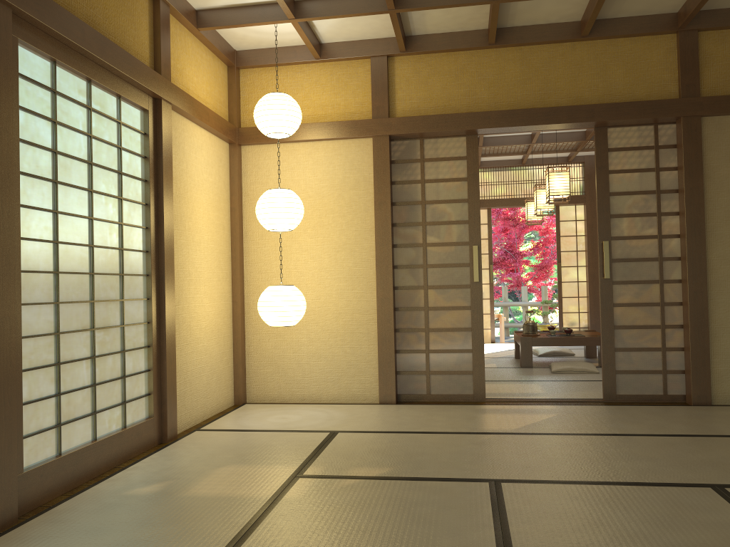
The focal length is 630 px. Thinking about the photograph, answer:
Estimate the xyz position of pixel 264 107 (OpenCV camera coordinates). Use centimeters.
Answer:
(-73, -120, 459)

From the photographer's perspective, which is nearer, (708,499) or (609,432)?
(708,499)

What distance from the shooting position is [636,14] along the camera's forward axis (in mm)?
4915

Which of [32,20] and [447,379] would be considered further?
[447,379]

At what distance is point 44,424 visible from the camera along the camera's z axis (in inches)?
118

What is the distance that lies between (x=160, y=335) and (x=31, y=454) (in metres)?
1.28

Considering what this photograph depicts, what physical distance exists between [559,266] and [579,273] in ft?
1.14

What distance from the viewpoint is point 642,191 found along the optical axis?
5.09m

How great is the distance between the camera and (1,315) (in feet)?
8.67

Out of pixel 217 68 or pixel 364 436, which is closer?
pixel 364 436

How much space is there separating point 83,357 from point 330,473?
4.68 feet

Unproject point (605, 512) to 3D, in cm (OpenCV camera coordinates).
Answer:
(100, 99, 262)

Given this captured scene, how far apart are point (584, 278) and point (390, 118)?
621 centimetres

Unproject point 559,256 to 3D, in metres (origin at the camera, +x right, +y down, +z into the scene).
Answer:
(3.17, -0.29, 10.33)

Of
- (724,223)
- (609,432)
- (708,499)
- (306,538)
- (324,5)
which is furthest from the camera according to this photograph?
(724,223)

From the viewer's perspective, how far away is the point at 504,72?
516cm

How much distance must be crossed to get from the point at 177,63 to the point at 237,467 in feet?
9.25

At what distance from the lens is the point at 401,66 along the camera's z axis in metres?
5.29

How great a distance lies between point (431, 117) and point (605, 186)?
4.98 ft

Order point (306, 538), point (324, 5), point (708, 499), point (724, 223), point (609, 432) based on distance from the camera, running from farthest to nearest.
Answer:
point (724, 223), point (324, 5), point (609, 432), point (708, 499), point (306, 538)

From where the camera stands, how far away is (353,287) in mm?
5322

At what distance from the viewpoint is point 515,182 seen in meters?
10.4

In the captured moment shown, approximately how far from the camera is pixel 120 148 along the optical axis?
146 inches
